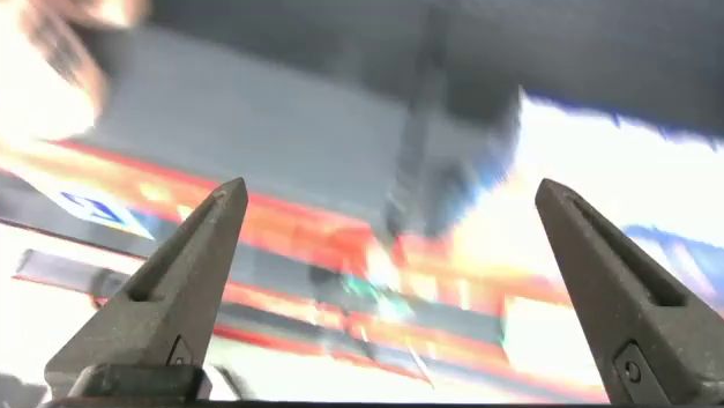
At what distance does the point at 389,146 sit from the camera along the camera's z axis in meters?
0.360

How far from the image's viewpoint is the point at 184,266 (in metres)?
0.087

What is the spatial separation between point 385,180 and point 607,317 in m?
0.265

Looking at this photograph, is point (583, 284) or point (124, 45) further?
point (124, 45)

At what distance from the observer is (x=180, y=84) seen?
0.348 metres

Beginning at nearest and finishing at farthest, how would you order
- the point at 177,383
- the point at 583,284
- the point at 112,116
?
1. the point at 177,383
2. the point at 583,284
3. the point at 112,116

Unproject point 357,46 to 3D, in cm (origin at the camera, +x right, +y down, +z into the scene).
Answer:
(-0.5, -16.4, 39.4)

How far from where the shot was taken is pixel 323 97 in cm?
36.8

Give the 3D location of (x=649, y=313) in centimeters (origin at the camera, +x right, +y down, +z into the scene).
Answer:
(5.8, 2.2, 7.6)

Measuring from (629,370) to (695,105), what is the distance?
492 millimetres

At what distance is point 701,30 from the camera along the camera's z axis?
0.427 metres

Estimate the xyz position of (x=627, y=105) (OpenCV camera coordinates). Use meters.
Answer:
(0.292, -0.108, 0.413)

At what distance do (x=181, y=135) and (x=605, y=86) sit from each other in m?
0.446

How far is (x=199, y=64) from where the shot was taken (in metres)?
0.359

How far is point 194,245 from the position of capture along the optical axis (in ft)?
0.307

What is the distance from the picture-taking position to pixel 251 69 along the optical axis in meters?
0.366

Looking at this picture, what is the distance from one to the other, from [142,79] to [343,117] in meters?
0.187

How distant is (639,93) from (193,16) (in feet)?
1.600

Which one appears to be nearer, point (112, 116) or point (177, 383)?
point (177, 383)

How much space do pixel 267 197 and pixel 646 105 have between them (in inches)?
16.57

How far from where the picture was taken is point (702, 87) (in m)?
0.438

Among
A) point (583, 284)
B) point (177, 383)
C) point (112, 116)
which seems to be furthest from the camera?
point (112, 116)
